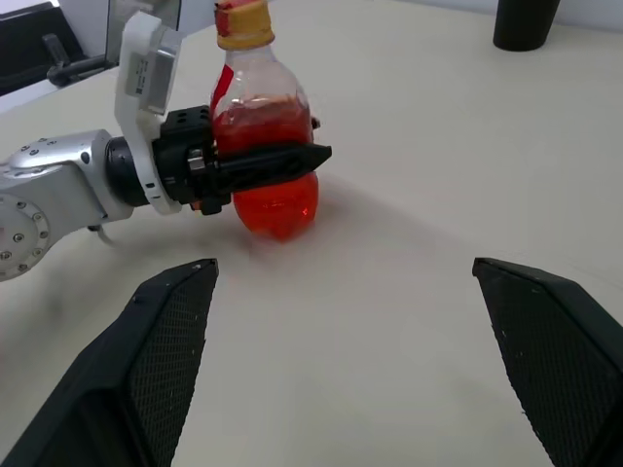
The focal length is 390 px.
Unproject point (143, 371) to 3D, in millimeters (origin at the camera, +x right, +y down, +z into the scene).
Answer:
(-26, 22, 62)

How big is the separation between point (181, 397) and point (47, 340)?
0.257 meters

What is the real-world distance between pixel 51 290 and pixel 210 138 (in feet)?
0.610

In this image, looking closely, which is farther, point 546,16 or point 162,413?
point 546,16

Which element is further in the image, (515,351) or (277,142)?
(277,142)

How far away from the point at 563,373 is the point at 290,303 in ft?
0.669

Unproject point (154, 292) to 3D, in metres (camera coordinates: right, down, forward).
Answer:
(-0.029, 0.012, 0.075)

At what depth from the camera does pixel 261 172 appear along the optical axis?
0.809 feet

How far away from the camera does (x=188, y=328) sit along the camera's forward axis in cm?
8.2

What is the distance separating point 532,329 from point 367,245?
211 millimetres

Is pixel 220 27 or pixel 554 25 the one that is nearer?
pixel 220 27

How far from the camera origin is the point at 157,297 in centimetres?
7.3

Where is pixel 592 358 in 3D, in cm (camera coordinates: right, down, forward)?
(4.6, 2.0, 6.2)

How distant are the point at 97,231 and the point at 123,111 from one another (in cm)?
16.2

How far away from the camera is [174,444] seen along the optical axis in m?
0.072

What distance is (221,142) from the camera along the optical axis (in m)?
0.245

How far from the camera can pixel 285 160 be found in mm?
243

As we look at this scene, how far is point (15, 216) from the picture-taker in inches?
8.91

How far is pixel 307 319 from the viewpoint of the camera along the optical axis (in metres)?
0.253

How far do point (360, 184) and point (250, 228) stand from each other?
107 millimetres

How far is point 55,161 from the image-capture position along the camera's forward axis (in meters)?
0.237

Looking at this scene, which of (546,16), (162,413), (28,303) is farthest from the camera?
(546,16)

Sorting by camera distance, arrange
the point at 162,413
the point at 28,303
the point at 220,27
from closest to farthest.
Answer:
the point at 162,413 < the point at 220,27 < the point at 28,303
